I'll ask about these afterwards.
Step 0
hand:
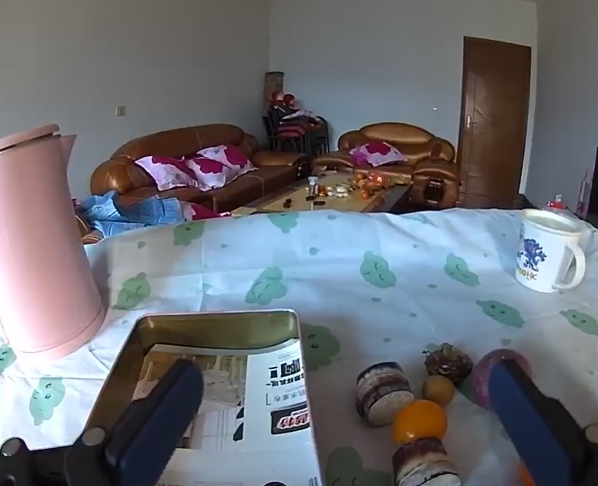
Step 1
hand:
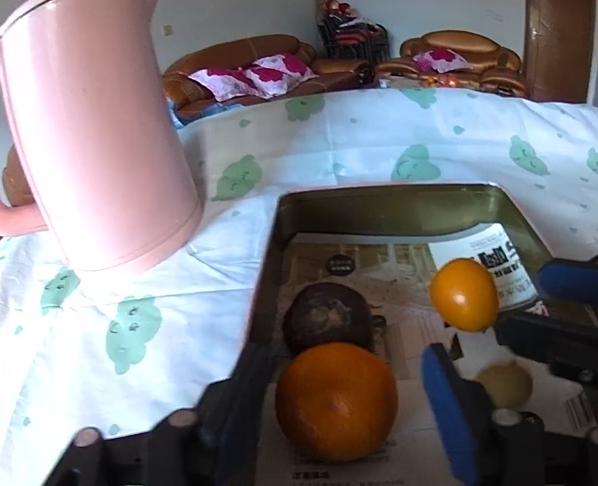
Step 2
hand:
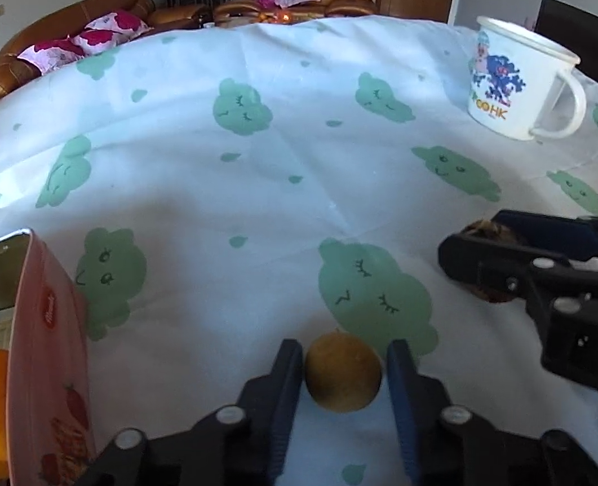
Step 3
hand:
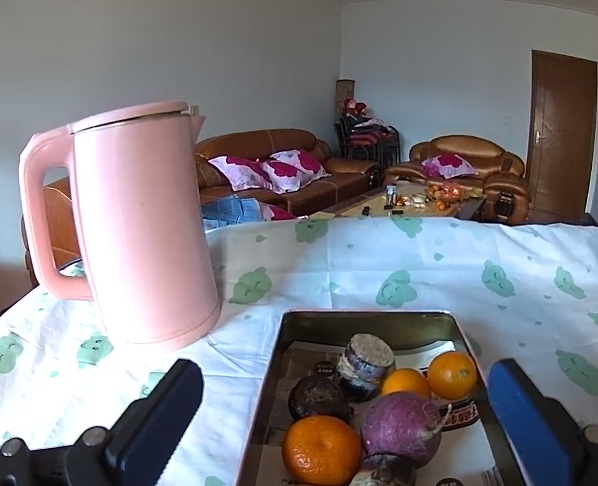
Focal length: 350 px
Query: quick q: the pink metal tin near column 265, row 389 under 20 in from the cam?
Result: yes
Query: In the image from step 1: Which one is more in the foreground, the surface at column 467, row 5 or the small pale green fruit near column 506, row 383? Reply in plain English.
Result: Looks like the small pale green fruit near column 506, row 383.
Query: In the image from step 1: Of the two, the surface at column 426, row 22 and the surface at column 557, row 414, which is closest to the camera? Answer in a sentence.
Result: The surface at column 557, row 414 is in front.
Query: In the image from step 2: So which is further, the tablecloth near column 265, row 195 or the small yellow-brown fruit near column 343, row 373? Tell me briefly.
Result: Looks like the tablecloth.
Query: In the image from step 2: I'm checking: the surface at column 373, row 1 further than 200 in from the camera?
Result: no
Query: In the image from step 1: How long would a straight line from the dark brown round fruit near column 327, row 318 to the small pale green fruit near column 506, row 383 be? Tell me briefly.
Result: About 3.4 in.
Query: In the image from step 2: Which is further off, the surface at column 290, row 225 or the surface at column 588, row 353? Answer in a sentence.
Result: The more distant is the surface at column 290, row 225.
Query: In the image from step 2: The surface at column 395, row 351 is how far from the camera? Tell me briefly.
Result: Maybe 4.1 in.
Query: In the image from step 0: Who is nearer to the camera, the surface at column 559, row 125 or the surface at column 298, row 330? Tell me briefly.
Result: Closer: the surface at column 298, row 330
